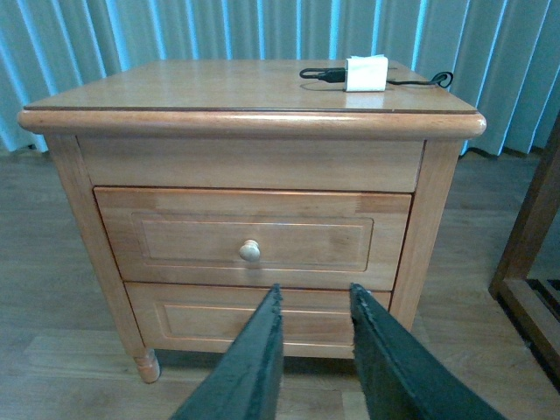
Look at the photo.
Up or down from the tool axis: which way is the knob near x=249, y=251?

down

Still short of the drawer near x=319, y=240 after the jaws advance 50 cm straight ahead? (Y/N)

N

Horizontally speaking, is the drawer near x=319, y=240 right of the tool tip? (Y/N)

Y

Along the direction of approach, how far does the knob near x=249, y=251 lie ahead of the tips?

about 26.2 cm

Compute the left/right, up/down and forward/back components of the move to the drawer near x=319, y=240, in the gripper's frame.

right 3.9 cm, then down 17.1 cm, then forward 27.8 cm

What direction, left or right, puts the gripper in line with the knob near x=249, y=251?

left

